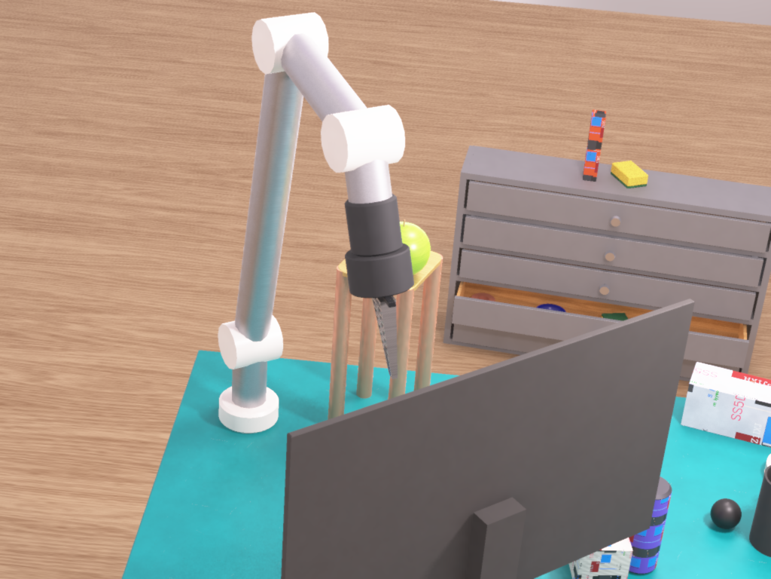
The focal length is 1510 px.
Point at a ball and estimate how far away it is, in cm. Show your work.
Location: (726, 513)
Opposite edges: (711, 513), (741, 513)
Size in pixels = 741 - 711 = 30 px
True size: about 4.1 cm
Depth = focal length * true size / size in pixels = 1510 * 4.1 / 30 = 206.4 cm
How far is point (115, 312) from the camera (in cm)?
416.8
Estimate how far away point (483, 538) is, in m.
1.66
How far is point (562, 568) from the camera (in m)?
2.02
